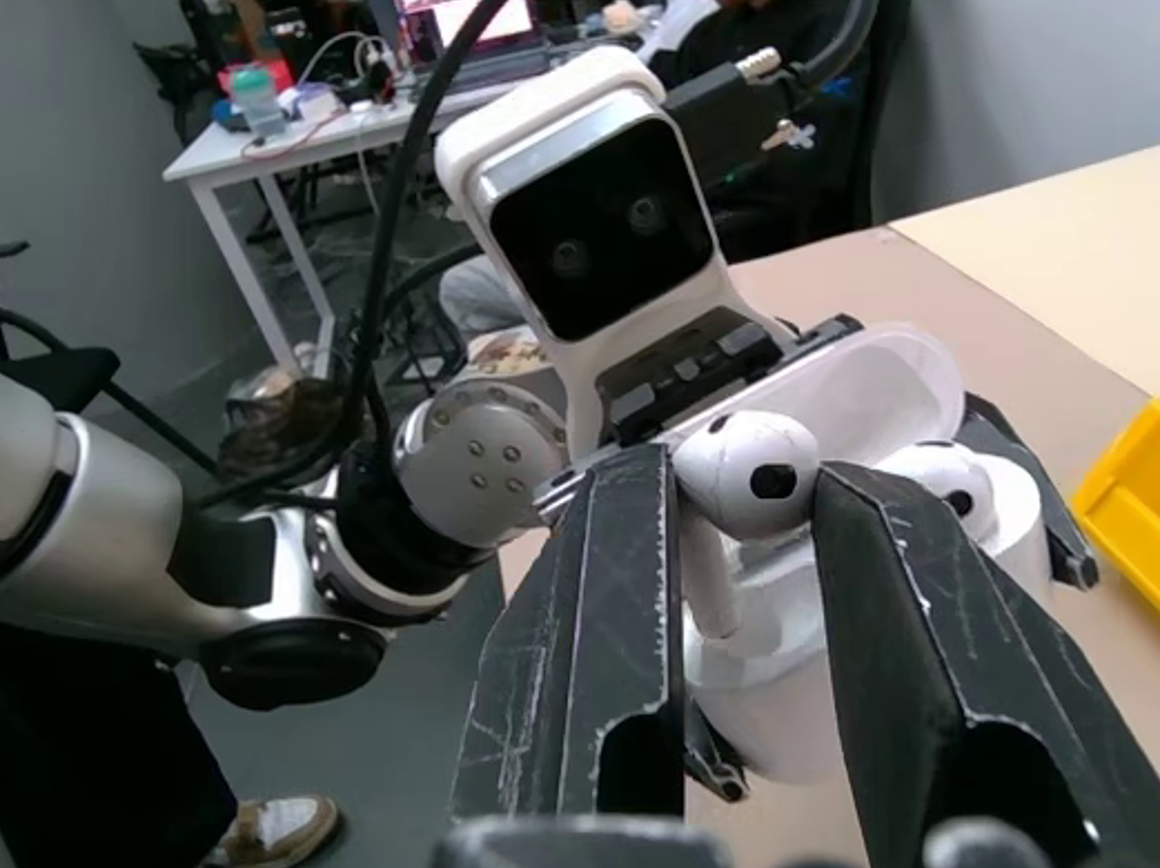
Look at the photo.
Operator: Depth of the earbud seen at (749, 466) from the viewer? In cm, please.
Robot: Its depth is about 9.8 cm.
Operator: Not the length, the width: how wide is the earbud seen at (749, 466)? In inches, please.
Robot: The earbud seen at (749, 466): about 0.6 in.
